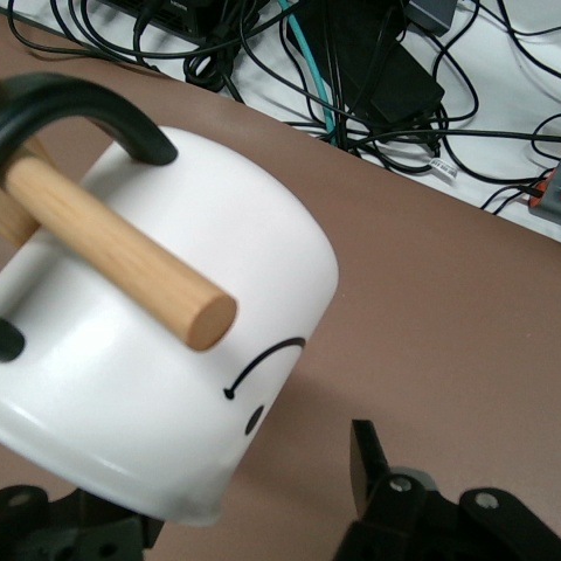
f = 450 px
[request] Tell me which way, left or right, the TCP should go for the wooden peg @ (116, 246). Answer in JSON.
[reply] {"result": "left"}
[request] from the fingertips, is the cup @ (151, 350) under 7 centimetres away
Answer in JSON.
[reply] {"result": false}
